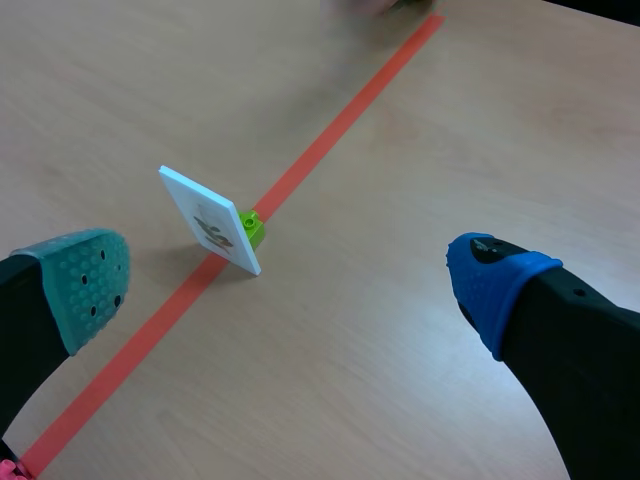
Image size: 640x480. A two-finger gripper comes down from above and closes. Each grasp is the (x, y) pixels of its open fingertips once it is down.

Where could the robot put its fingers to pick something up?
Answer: [[166, 194], [250, 236]]

